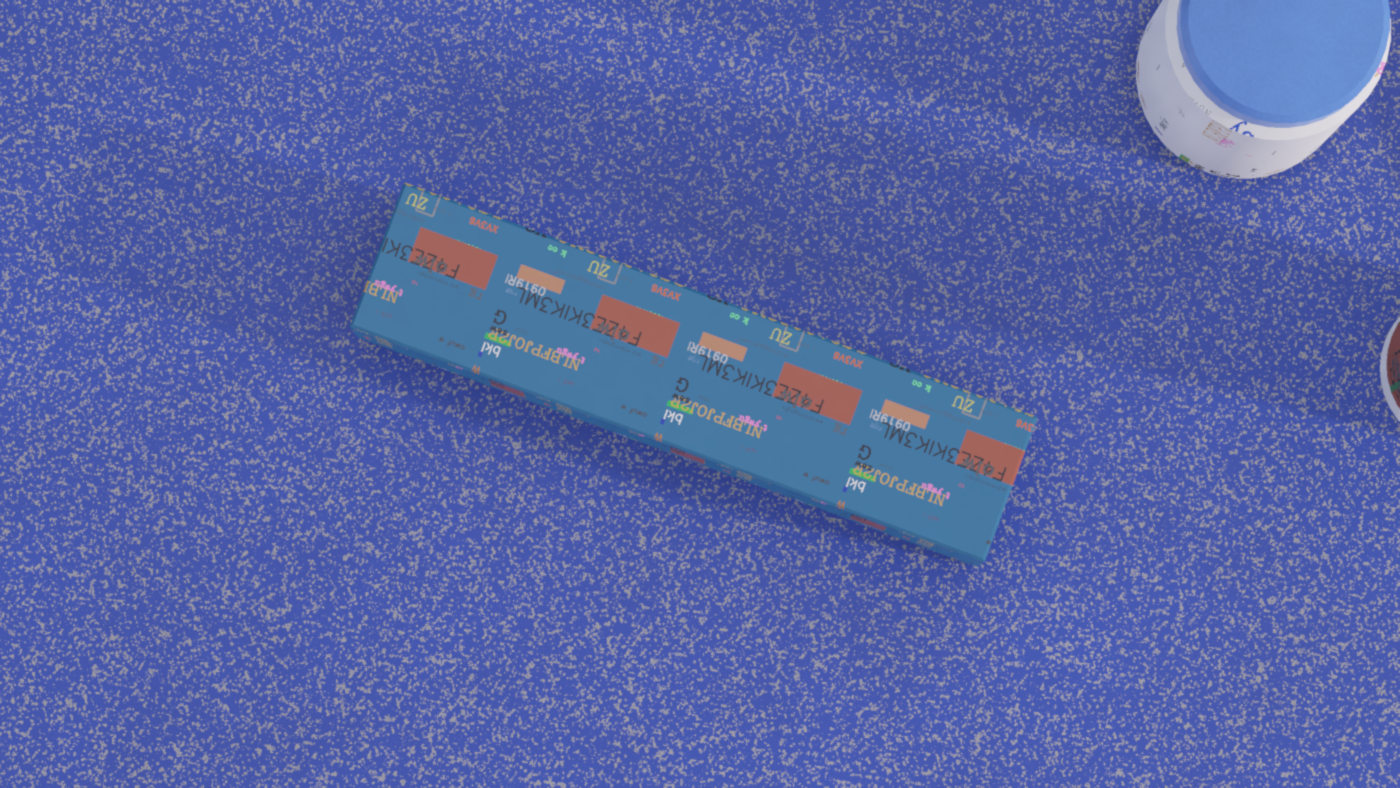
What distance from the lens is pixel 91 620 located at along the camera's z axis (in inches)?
62.68

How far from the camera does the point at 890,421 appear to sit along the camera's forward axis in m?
1.558

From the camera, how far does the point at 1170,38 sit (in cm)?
150.1

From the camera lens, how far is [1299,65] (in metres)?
1.482

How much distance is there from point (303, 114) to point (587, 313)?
112mm

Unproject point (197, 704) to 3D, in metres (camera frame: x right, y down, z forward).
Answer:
(-0.147, 0.091, 1.590)

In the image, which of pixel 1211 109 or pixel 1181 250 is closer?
pixel 1211 109

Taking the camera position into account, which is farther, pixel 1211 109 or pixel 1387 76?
pixel 1387 76

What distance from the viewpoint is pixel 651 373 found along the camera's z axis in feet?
5.112

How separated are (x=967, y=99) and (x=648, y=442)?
0.139 metres

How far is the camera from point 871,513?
1.556 metres

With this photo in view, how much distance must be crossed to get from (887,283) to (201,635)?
22.6 cm

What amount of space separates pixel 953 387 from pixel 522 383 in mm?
123

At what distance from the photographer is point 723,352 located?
5.114ft

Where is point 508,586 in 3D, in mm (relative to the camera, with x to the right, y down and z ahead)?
(-56, 56, 1593)

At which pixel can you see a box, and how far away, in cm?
(692, 375), 155.8 cm

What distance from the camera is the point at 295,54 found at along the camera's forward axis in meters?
1.604
